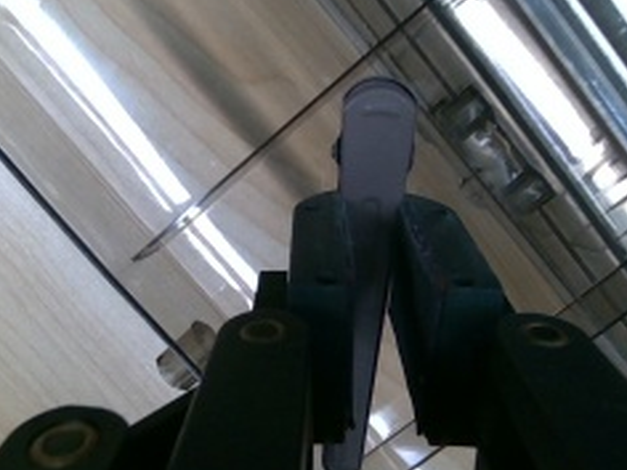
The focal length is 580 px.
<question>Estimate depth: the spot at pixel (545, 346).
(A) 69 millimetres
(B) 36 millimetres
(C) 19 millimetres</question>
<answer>A</answer>
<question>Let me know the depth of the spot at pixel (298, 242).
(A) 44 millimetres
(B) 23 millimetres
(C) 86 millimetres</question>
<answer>C</answer>
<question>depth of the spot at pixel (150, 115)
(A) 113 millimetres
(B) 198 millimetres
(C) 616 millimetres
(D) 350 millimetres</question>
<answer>B</answer>
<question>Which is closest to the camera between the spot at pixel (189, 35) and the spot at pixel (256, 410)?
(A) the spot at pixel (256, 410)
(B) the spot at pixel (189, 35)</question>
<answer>A</answer>
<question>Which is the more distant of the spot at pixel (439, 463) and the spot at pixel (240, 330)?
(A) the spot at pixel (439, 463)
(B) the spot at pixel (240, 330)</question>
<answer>A</answer>
